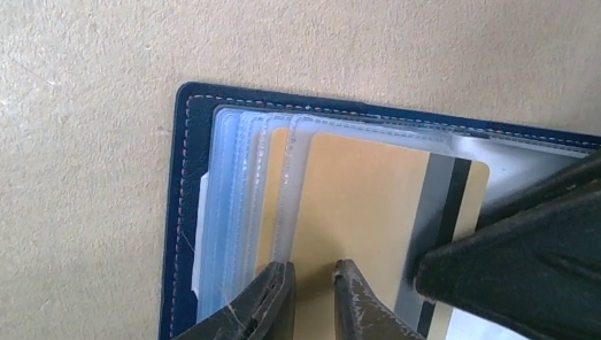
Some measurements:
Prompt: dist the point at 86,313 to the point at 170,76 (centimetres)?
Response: 7.7 cm

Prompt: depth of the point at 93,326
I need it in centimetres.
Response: 15.7 cm

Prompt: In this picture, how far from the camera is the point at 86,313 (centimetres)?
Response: 15.5 cm

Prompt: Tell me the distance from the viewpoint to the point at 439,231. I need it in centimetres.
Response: 15.7 cm

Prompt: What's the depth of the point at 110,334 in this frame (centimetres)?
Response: 15.8 cm

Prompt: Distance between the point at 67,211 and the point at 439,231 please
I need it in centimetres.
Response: 11.4 cm

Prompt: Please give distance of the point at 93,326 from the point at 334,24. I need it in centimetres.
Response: 12.0 cm

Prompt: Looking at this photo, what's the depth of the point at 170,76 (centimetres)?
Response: 14.8 cm

